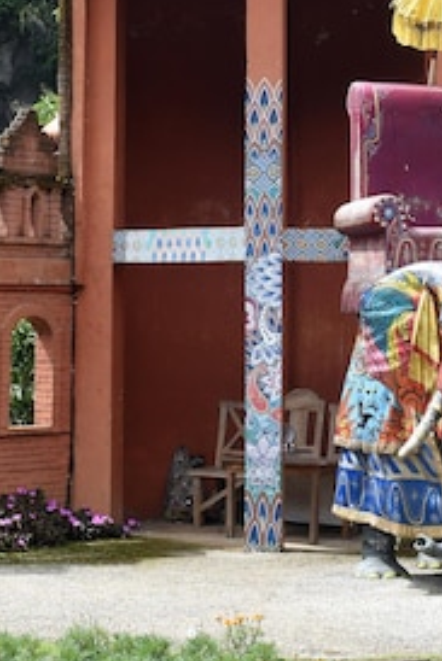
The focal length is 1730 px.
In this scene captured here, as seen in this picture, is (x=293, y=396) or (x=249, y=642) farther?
(x=293, y=396)

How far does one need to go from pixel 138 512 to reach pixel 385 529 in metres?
5.63

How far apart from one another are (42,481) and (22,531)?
2.91 ft

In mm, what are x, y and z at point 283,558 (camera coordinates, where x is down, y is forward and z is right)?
(1931, 14870, 535)

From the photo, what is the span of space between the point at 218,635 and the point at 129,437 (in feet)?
25.8

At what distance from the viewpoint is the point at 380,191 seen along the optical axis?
45.5ft

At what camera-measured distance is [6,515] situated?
15.7m

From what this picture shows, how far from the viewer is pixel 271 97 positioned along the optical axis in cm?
1515

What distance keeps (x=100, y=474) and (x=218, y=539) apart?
126 cm

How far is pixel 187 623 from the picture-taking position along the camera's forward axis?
37.0 feet

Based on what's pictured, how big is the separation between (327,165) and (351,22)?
5.12ft

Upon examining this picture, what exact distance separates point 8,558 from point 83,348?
2500 millimetres

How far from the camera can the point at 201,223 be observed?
18946mm

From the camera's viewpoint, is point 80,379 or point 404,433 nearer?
point 404,433

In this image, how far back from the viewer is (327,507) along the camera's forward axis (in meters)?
17.0

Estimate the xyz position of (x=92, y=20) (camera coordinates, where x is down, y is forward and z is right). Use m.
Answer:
(-3.01, 16.65, -1.24)

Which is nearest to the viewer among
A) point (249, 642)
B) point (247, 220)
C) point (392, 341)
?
point (249, 642)

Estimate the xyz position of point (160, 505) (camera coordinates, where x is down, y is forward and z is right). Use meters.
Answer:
(1.84, 18.48, -0.63)

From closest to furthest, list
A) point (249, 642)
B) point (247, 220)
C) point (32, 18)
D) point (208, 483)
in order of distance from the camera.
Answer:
1. point (249, 642)
2. point (247, 220)
3. point (208, 483)
4. point (32, 18)

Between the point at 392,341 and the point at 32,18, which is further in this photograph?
the point at 32,18

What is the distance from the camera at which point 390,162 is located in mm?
13853

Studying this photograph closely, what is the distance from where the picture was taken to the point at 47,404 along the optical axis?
54.2 feet

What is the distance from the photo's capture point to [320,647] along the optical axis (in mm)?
10429
